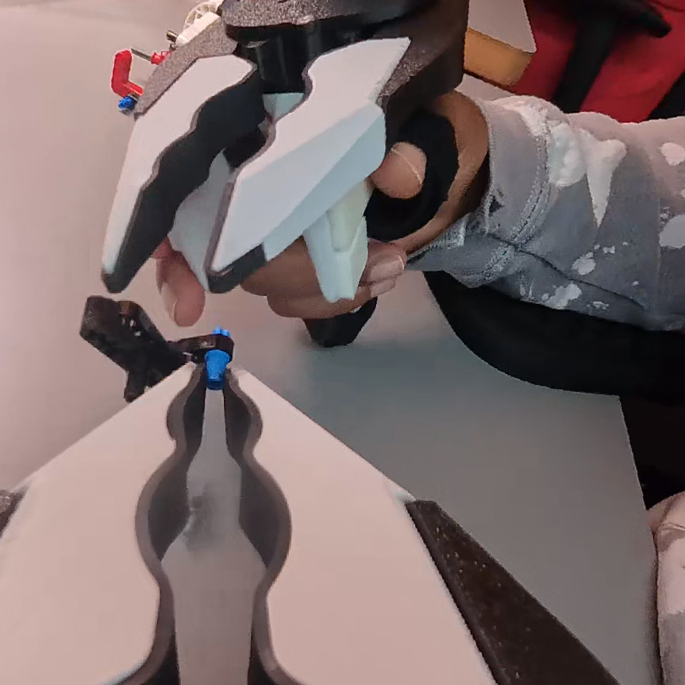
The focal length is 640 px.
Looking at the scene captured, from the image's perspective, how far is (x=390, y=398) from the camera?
12.15 inches

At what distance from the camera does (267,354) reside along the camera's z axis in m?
0.296

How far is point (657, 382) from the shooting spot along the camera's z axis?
391mm

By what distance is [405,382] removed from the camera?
0.320m

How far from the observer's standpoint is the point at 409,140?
21.4cm

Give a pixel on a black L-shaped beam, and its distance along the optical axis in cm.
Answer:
[125, 336], 13.6 cm

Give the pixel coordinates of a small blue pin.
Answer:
(214, 363)

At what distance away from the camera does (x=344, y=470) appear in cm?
10.2
